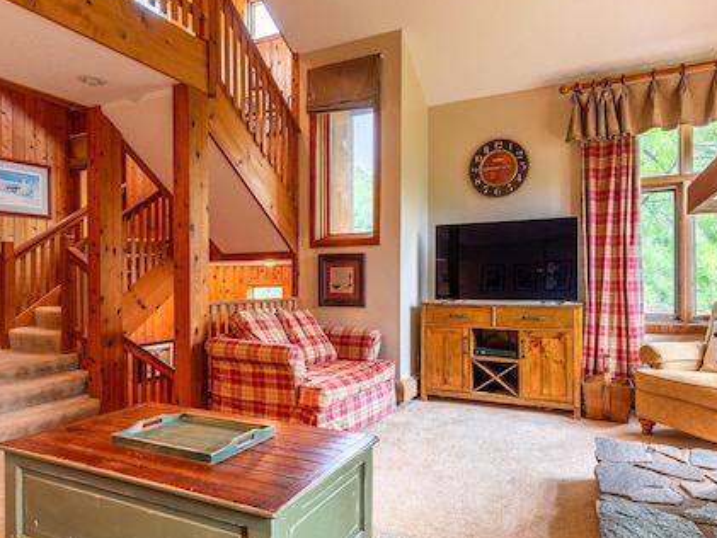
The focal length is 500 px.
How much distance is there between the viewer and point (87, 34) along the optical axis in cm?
263

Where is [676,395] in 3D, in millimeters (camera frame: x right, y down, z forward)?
(2055, 826, 3306)

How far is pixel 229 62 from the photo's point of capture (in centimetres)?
397

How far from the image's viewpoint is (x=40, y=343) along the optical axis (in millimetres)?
4209

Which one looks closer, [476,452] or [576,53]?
[476,452]

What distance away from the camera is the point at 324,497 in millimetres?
1522

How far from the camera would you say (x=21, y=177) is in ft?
19.0

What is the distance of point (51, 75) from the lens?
10.2 feet

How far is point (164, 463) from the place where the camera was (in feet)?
5.05

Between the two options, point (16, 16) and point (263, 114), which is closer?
point (16, 16)

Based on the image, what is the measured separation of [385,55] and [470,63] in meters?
0.76

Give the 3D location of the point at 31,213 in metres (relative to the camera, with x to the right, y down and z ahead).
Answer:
(-3.93, -0.66, 5.93)

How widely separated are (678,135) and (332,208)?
2894 millimetres

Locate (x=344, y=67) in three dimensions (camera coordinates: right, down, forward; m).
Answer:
(-0.13, -1.75, 4.45)

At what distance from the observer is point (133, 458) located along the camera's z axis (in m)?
1.57

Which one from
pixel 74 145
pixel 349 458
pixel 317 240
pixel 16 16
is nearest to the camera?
pixel 349 458

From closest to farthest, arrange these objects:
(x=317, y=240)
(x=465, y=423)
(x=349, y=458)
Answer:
1. (x=349, y=458)
2. (x=465, y=423)
3. (x=317, y=240)

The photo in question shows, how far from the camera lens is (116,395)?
148 inches

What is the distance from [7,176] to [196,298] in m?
3.84

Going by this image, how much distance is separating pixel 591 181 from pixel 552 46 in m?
1.14

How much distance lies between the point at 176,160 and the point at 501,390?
10.3 ft

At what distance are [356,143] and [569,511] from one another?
343cm

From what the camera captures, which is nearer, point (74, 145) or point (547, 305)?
point (547, 305)
